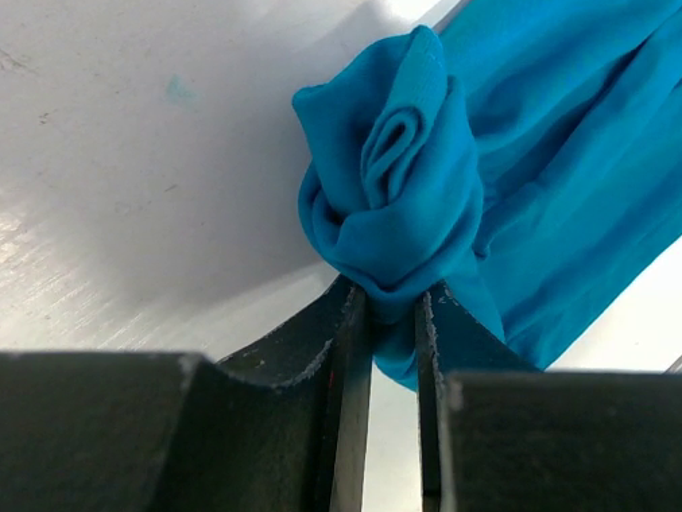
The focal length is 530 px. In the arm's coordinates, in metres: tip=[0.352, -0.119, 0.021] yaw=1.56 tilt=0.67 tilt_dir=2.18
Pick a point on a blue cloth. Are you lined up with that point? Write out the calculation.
Blue cloth: pixel (394, 181)
Spot straight below the gripper: (376, 245)
Gap right in the picture ~ -0.009 m, after correcting for the viewing angle (in raw pixels, the point is right of the landing spot)
Gap up in the picture ~ 0.037 m
Picture right, in the arm's axes = (cos(yaw), sin(yaw)) = (cos(1.56), sin(1.56)) = (0.011, 1.000)
Picture up, in the arm's axes = (-sin(yaw), cos(yaw)) = (-1.000, 0.011)
Move = gap right * picture right + gap up * picture up = -0.009 * (0.011, 1.000) + 0.037 * (-1.000, 0.011) = (-0.037, -0.009) m
Target = tip + move = (0.352, -0.119) + (-0.037, -0.009) = (0.315, -0.128) m
Length of the move = sqrt((-0.037)**2 + (-0.009)**2) = 0.038 m
Lined up (within 0.02 m)? 0.038 >= 0.02, so no
